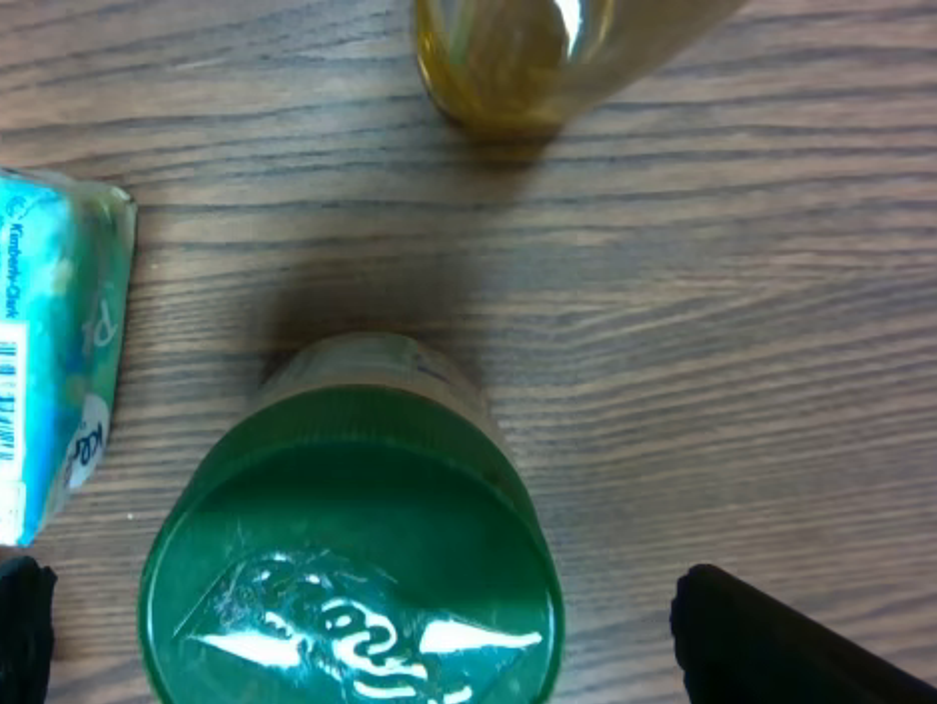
Which of the green-lidded jar or the bottle at 520,59 does not have the other one to its right, from the camera's view?
Answer:
The bottle.
Working up from the photo's lower edge, would the bottle at 520,59 be met later than the green-lidded jar?
Answer:
Yes.
Shifting the bottle at 520,59 which way, left or right in the camera view, would widen the horizontal gap between it and the green-lidded jar?
Answer:
Right.
Viewing this photo on a small screen that starts at the top and scrolls down, which of the green-lidded jar or the bottle at 520,59 comes into view last?
Answer:
The green-lidded jar.
